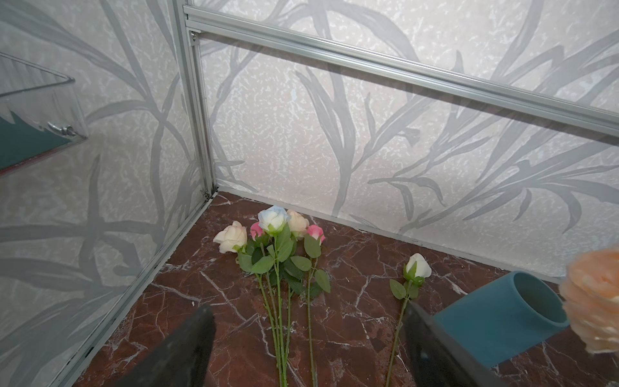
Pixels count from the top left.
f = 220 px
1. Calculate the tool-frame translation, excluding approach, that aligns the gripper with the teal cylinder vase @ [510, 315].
28.2 centimetres right, then 18.7 centimetres down
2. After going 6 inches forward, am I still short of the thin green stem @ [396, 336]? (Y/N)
Y
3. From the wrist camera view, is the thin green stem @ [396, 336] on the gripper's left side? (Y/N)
N
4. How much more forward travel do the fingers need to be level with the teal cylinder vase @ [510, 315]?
around 13.1 centimetres
